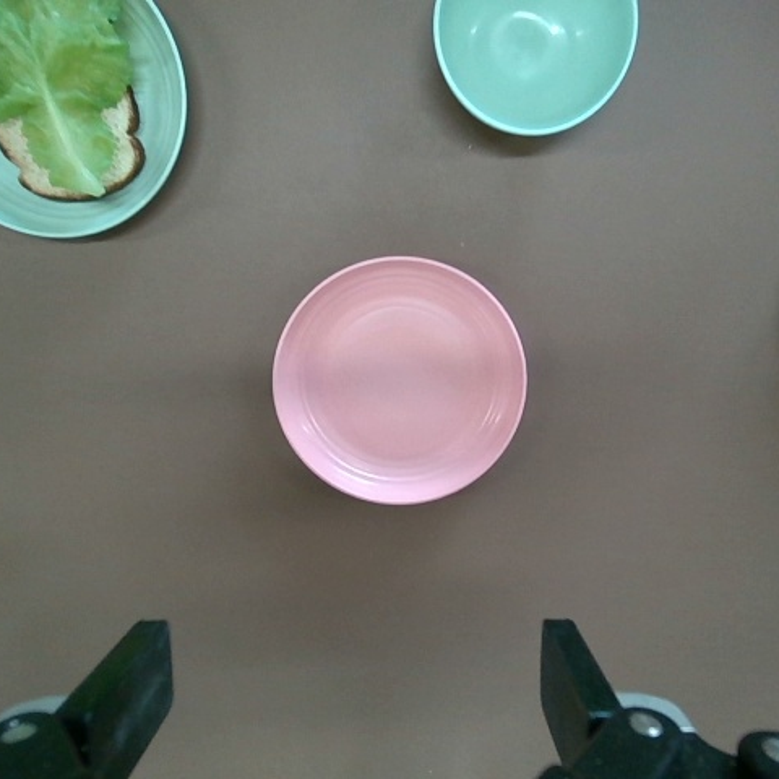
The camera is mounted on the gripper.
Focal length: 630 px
Operator: My fingers vs the green bowl seen at column 531, row 65: how far apart, left to right?
Options: right by 11cm | left by 11cm
Robot: right by 11cm
Operator: From the wrist camera view, how far is the pink plate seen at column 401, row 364 from the fingertips?
Options: 97cm | 159cm | 36cm | 59cm
Robot: 36cm
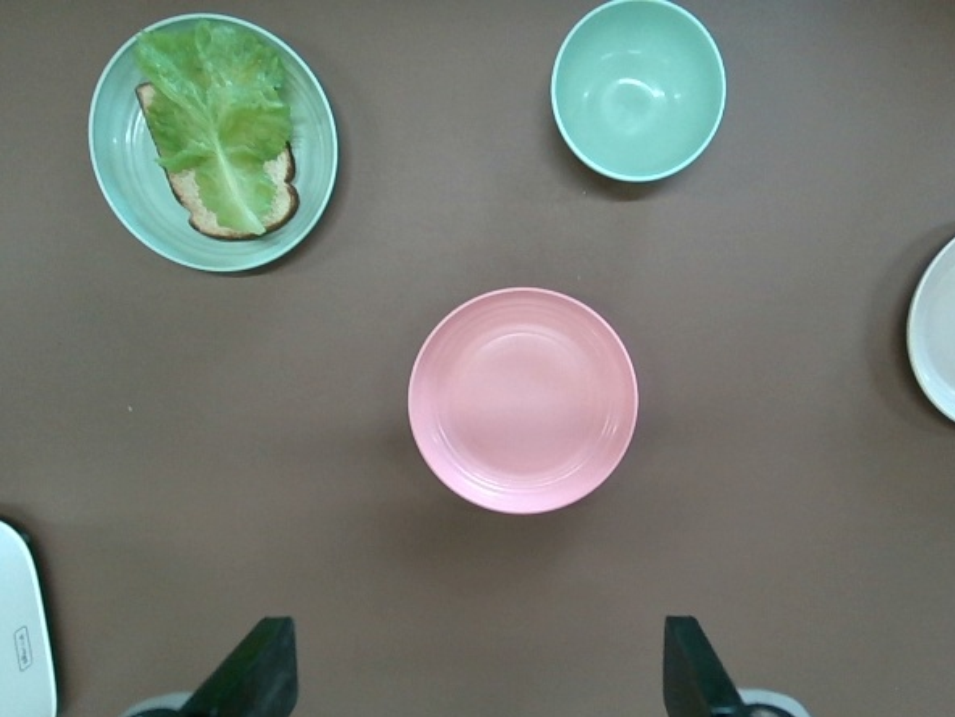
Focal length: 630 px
Operator: My fingers vs the pink plate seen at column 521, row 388: how far apart, left to right? (in cm) Round it.
Robot: Right by 1cm.
